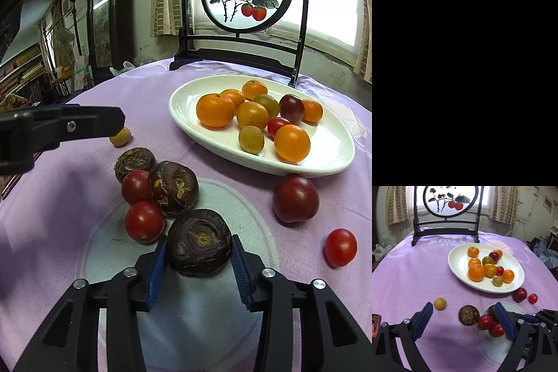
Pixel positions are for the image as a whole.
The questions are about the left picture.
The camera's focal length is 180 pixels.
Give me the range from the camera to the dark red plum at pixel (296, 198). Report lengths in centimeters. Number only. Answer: 10.8
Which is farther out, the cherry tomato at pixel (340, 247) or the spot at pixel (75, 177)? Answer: spot at pixel (75, 177)
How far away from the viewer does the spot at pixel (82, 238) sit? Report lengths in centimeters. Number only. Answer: 13.3
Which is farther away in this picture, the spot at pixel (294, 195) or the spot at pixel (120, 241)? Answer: spot at pixel (120, 241)
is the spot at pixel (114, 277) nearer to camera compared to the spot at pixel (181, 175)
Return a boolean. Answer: True
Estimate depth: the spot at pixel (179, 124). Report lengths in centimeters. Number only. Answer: 16.3
